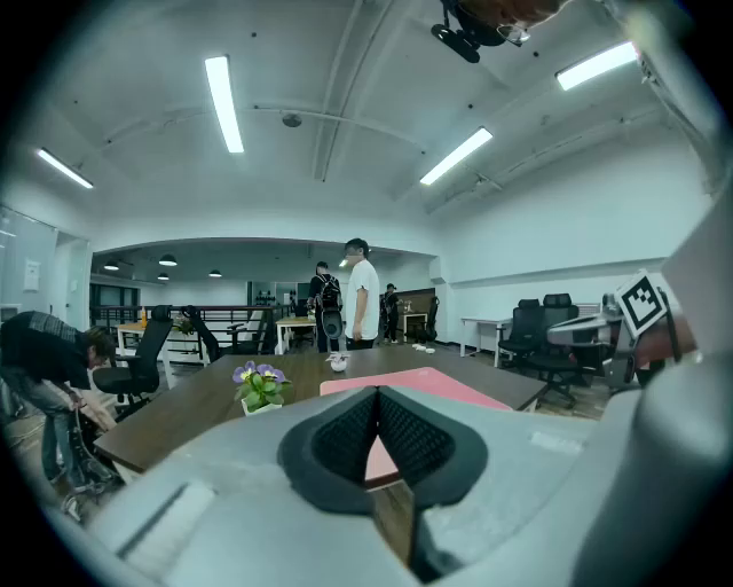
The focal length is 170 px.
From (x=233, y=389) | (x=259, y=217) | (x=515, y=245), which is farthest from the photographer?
(x=259, y=217)

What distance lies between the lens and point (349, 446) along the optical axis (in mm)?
71

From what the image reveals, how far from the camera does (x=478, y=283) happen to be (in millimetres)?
2977

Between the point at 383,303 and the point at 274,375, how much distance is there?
3.924m

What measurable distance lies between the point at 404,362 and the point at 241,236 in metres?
3.039

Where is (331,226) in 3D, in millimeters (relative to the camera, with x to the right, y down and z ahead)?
(-669, -1244, 2890)

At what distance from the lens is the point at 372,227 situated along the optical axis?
314.1cm

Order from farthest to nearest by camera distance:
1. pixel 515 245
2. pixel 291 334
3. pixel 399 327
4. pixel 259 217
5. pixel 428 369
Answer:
pixel 399 327 → pixel 291 334 → pixel 259 217 → pixel 515 245 → pixel 428 369

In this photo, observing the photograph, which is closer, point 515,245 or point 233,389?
point 233,389

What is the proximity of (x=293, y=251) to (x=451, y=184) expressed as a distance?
4260 millimetres

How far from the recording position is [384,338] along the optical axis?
14.626 ft

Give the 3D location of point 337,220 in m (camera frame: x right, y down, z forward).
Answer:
(-0.577, -1.366, 2.923)

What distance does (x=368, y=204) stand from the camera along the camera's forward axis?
311.5cm

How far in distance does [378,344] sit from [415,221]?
291.9 cm

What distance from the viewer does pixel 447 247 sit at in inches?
138.91

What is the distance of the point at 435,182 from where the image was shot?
8.989ft

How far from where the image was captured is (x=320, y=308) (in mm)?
2494

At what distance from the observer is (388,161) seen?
242.1 centimetres

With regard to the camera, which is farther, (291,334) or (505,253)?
(291,334)

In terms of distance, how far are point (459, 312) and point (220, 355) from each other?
4.057 metres

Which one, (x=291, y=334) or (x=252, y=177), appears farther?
(x=291, y=334)

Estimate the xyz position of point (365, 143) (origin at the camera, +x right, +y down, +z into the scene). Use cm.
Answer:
(-5.2, -228.3, 208.0)

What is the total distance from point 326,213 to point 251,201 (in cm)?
134.3
